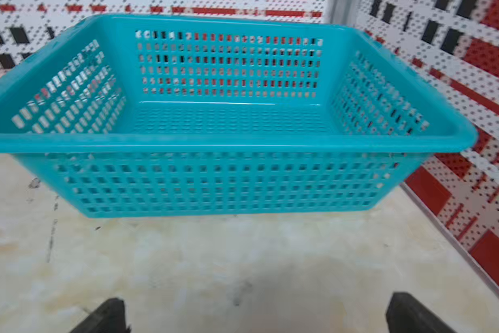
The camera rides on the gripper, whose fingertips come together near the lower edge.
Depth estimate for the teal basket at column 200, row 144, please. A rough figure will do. Around 18cm.
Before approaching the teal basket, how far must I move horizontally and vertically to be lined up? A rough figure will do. 3cm to the left and 2cm up, then it's aligned.
